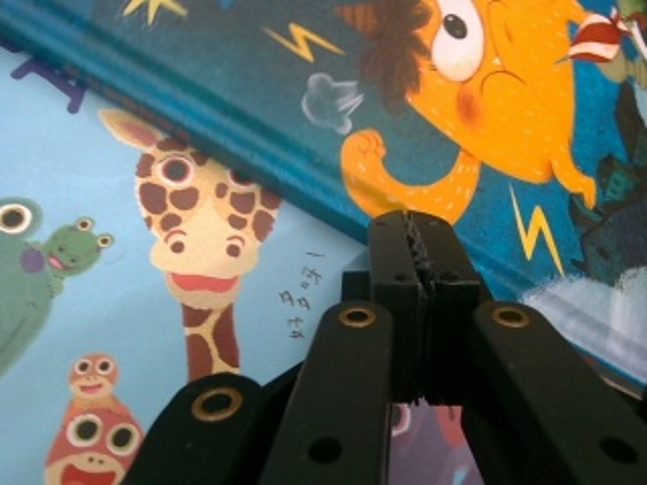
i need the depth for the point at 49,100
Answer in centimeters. 10.0 cm
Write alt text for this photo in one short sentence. A black gripper is held over colourful illustrated children's books, one showing a smiling giraffe.
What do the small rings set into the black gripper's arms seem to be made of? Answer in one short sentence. They seem to be made of a brass-coloured metal.
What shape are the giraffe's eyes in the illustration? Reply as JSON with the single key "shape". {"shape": "round"}
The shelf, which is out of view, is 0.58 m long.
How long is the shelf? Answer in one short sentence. The shelf is 0.58 m long.
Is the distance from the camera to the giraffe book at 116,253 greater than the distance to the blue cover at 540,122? no
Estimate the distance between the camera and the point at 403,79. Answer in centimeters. 12.0 cm
